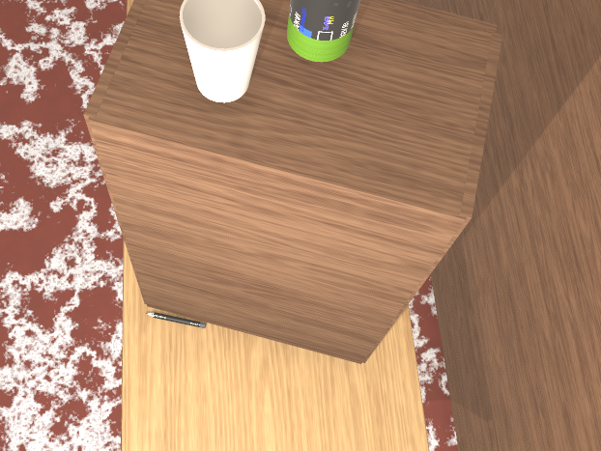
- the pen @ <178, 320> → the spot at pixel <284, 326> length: 0.7 ft
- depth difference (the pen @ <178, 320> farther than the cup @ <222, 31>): 2.0 ft
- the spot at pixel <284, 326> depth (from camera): 4.4 ft
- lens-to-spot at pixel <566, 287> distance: 4.4 ft
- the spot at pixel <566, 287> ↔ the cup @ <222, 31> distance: 2.8 ft
